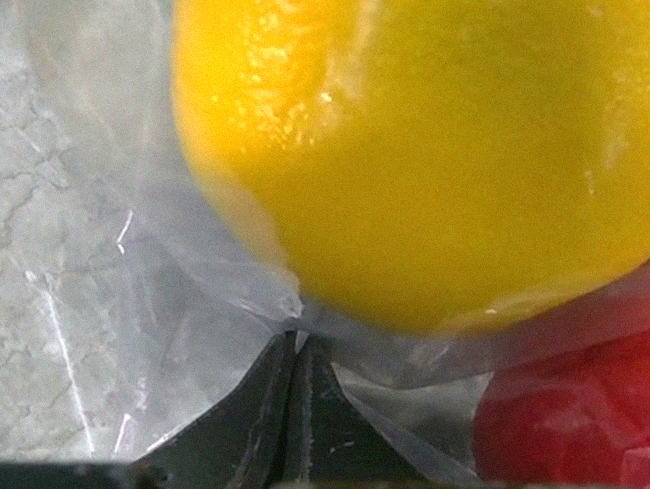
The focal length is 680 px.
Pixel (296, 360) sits 12.9 cm from the camera.
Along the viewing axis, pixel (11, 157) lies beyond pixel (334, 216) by 3.3 cm.
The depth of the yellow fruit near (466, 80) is 9.6 cm.
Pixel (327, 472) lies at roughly 7.7 cm from the camera.
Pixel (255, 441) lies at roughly 8.7 cm from the camera.
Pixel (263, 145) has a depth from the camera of 10.4 cm.
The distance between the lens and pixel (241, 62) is 10.0 cm.
